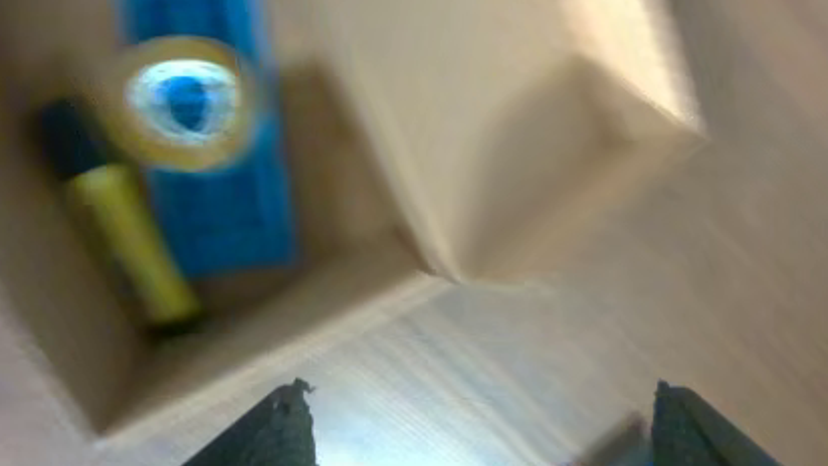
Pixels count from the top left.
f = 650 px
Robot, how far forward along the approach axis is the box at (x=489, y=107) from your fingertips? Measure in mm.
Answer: approx. 192 millimetres
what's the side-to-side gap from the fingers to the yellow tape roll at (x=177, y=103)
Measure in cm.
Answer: left by 13.1 centimetres
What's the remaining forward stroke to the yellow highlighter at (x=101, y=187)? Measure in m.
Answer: approx. 0.185 metres
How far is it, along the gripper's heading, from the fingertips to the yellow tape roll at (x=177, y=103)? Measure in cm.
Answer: approx. 18.8 centimetres
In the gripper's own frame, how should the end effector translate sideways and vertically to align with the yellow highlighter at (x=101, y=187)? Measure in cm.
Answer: left by 17.1 centimetres; down by 5.1 centimetres
